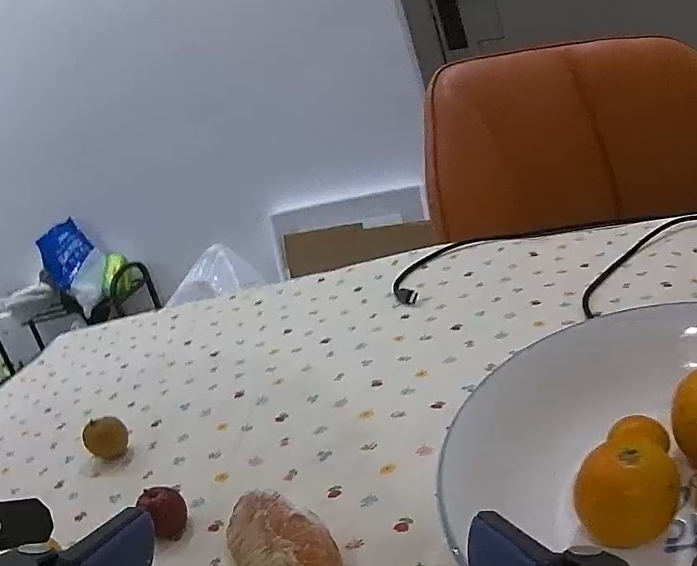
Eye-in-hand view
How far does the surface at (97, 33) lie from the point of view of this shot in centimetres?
171.0
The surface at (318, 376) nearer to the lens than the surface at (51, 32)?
yes
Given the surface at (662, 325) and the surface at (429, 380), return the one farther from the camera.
surface at (429, 380)
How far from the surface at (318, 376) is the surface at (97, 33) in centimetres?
176.4
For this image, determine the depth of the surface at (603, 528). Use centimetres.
18.0
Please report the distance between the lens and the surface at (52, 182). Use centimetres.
193.2
